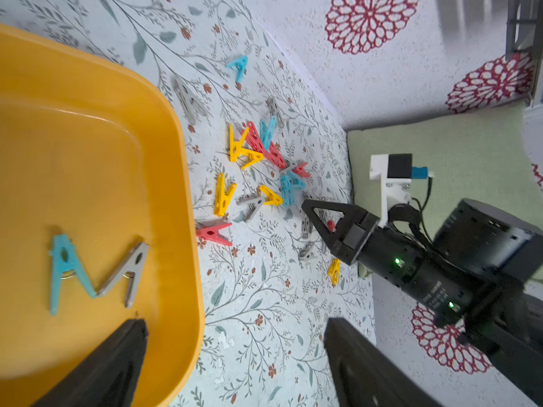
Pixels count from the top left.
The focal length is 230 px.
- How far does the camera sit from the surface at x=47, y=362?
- 0.146 m
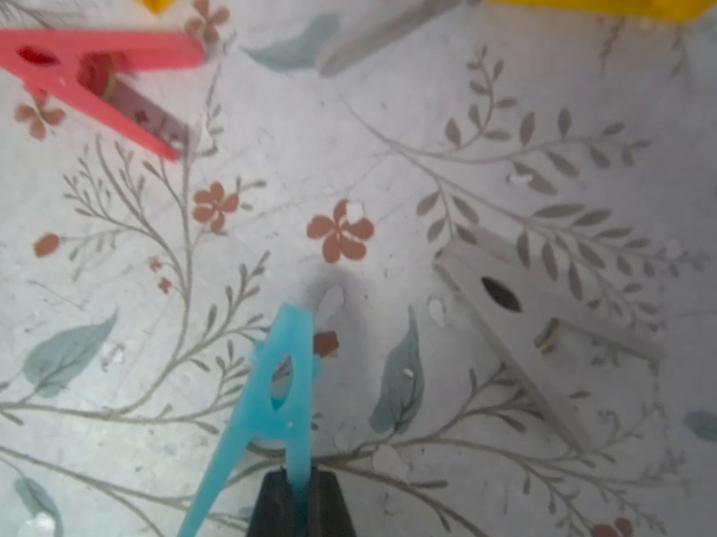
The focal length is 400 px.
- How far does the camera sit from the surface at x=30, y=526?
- 0.101 m
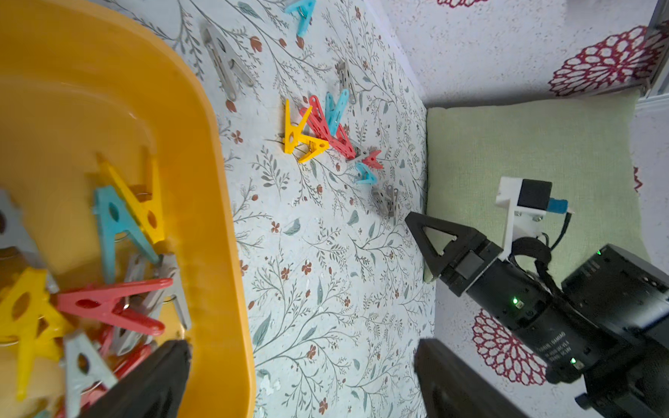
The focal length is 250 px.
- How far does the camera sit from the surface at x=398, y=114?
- 0.558 m
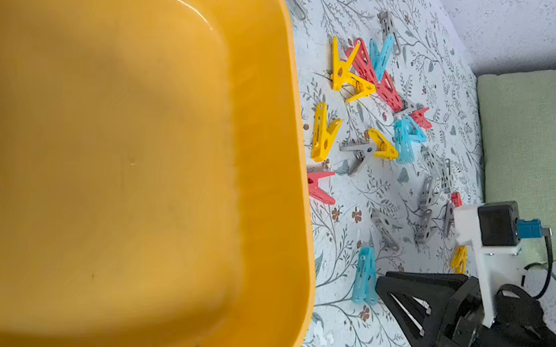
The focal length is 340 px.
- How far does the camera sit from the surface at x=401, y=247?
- 0.407 m
